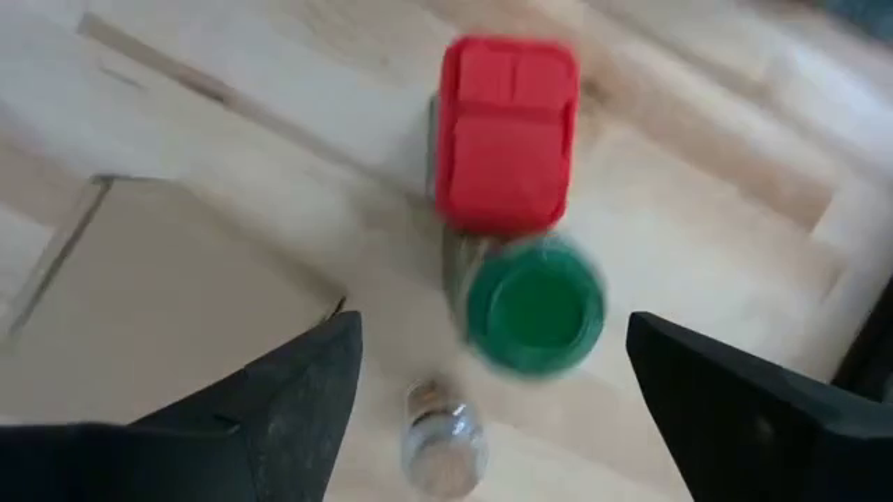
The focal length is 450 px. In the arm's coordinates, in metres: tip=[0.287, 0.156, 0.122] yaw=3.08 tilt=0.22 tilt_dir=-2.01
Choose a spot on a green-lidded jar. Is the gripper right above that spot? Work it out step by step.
Green-lidded jar: pixel (530, 310)
Where the gripper would land: (483, 301)
Offset right in the image ≈ 0.014 m
Offset up in the image ≈ -0.003 m
Image right, in the arm's axes = (cos(yaw), sin(yaw)) = (cos(3.08), sin(3.08)) = (-0.998, 0.062)
Image up, in the arm's axes = (-sin(yaw), cos(yaw)) = (-0.062, -0.998)
Move = offset right × image right + offset up × image up = 0.014 × (-0.998, 0.062) + (-0.003) × (-0.062, -0.998) = (-0.014, 0.004) m
Target = tip + move = (0.287, 0.156) + (-0.014, 0.004) = (0.273, 0.160) m
Length of the move = √((-0.014)² + 0.004²) = 0.015 m
Lined up (within 0.02 m)? 0.015 < 0.02, so yes
